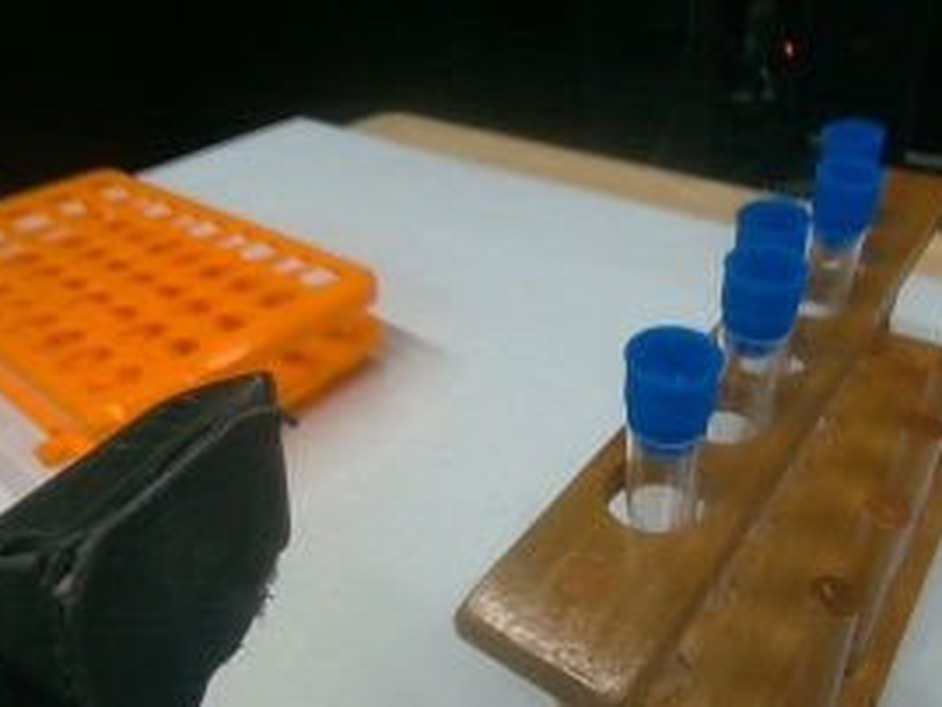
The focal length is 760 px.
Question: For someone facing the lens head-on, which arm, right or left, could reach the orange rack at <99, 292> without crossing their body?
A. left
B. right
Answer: B

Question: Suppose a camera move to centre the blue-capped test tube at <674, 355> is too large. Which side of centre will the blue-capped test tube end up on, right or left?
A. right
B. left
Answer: B

